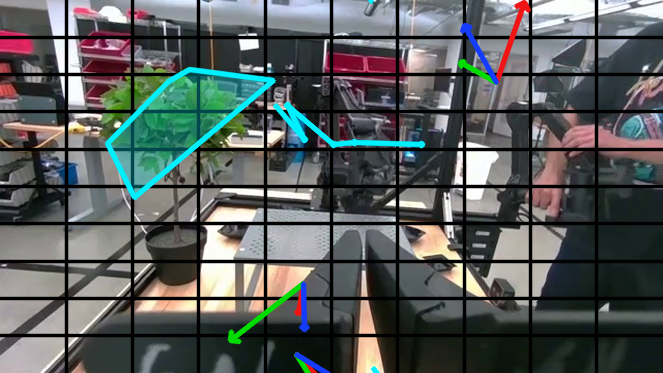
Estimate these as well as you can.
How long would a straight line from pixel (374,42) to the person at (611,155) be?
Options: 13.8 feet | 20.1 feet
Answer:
13.8 feet
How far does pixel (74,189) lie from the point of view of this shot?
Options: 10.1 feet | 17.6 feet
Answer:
10.1 feet
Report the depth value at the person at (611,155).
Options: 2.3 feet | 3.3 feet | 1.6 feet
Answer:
2.3 feet
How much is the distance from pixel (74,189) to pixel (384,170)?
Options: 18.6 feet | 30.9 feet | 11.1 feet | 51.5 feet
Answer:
11.1 feet
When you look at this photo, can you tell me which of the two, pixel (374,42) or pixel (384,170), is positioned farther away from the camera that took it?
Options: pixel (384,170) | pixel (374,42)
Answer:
pixel (374,42)
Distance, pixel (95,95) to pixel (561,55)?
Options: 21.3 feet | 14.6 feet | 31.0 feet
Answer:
21.3 feet
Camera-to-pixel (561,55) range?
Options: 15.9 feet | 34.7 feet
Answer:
15.9 feet
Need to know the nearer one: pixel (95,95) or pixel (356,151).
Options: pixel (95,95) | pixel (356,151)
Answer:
pixel (356,151)
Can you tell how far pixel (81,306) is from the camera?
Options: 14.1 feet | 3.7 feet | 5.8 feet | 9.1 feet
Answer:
5.8 feet
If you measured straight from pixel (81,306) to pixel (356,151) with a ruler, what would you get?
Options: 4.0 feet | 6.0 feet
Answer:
6.0 feet
